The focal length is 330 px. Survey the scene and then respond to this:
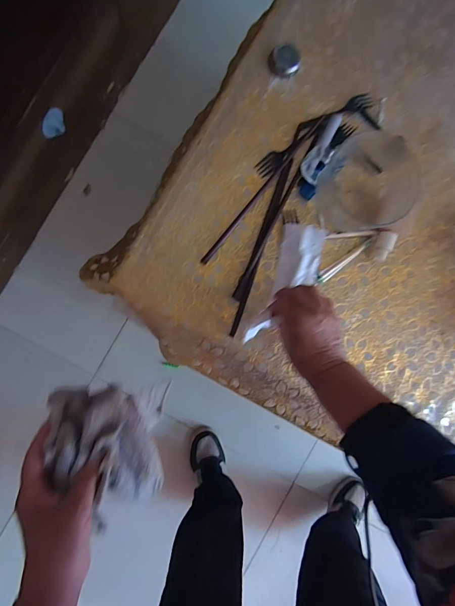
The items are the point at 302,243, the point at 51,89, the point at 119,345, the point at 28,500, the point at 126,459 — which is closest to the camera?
the point at 28,500

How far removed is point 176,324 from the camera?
42.9 cm

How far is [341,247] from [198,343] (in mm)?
232

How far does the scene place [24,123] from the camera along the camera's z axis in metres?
0.61

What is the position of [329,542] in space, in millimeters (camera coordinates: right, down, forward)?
(216, 509, 706)

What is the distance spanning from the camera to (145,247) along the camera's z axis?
1.384 feet

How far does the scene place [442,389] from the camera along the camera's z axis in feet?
1.52

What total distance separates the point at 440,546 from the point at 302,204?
370 mm

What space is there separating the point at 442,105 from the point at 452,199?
131 millimetres

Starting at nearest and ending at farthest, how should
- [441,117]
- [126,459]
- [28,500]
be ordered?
[28,500]
[126,459]
[441,117]

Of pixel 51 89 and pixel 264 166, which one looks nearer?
pixel 264 166

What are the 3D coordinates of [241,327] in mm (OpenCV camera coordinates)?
(18, 33, 435)

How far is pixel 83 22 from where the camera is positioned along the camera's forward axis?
0.61m

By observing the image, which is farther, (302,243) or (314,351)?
(302,243)

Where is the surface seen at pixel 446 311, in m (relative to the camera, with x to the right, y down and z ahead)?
(0.305, 0.012, 0.463)

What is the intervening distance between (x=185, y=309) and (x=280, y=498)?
0.71 m

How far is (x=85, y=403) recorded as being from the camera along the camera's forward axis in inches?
12.35

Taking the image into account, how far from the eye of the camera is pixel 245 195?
0.44 metres

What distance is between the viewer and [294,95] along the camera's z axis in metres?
0.44

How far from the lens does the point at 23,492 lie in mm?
276

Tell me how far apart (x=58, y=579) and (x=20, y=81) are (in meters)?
0.71

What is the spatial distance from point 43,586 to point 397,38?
2.363 ft

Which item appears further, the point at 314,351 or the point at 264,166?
the point at 264,166
